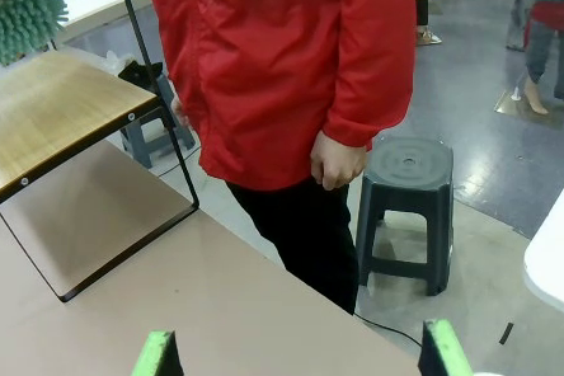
The true length of the dark stool @ column 409, row 175, not its pixel size, is 44.1cm.
A straight line from the shelf @ column 38, row 106 to the dark stool @ column 409, row 175 would be 101.4cm long.
The width across the dark stool @ column 409, row 175 works out to 27.7cm.
The distance between the lens and the dark stool @ column 409, row 175 is 127.2cm.
